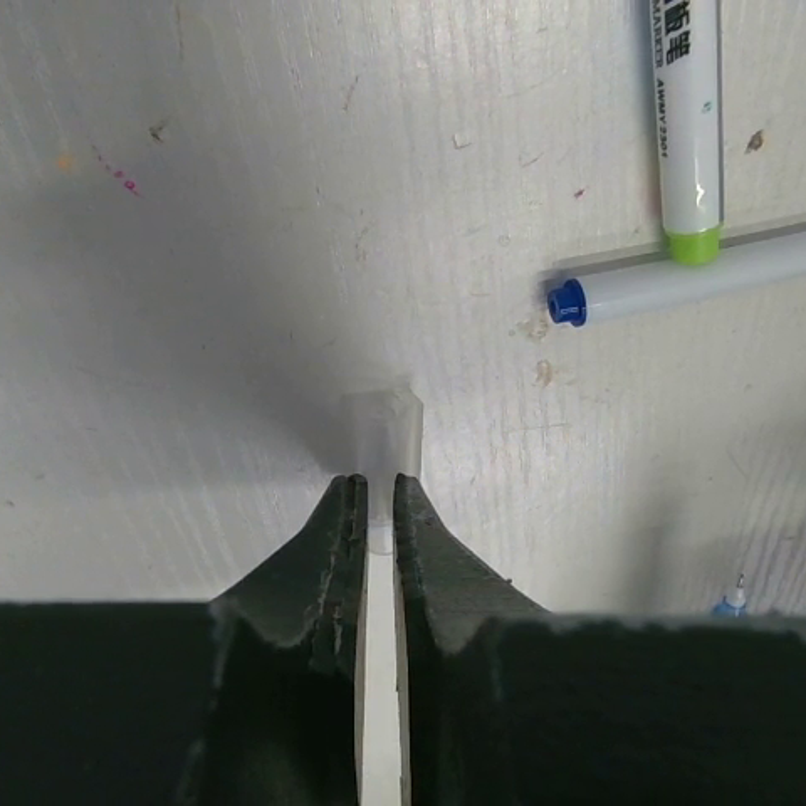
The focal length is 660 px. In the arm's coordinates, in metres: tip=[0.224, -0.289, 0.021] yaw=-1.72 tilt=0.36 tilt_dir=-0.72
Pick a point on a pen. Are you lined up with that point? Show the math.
Pen: pixel (685, 26)
Spot straight below the gripper: (376, 467)
Error right in the picture ≈ 0.047 m
Error up in the picture ≈ 0.091 m
Picture right, in the arm's axes = (cos(yaw), sin(yaw)) = (cos(-1.72), sin(-1.72)) = (-0.149, -0.989)
Picture up, in the arm's axes = (-sin(yaw), cos(yaw)) = (0.989, -0.149)
Move = error right × picture right + error up × picture up = 0.047 × (-0.149, -0.989) + 0.091 × (0.989, -0.149) = (0.083, -0.060) m
Goal = tip + move = (0.224, -0.289) + (0.083, -0.060) = (0.307, -0.349) m
Distance to move = √(0.083² + (-0.060)²) = 0.102 m
Lined up (within 0.02 m)? 0.102 ≥ 0.02, so no
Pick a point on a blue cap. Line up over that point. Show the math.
Blue cap: pixel (566, 301)
Spot straight below the gripper: (376, 467)
Error right in the picture ≈ 0.037 m
Error up in the picture ≈ 0.043 m
Picture right, in the arm's axes = (cos(yaw), sin(yaw)) = (cos(-1.72), sin(-1.72)) = (-0.149, -0.989)
Picture up, in the arm's axes = (-sin(yaw), cos(yaw)) = (0.989, -0.149)
Move = error right × picture right + error up × picture up = 0.037 × (-0.149, -0.989) + 0.043 × (0.989, -0.149) = (0.037, -0.043) m
Goal = tip + move = (0.224, -0.289) + (0.037, -0.043) = (0.261, -0.332) m
Distance to move = √(0.037² + (-0.043)²) = 0.057 m
Lined up to begin with (within 0.02 m)? 0.057 ≥ 0.02, so no
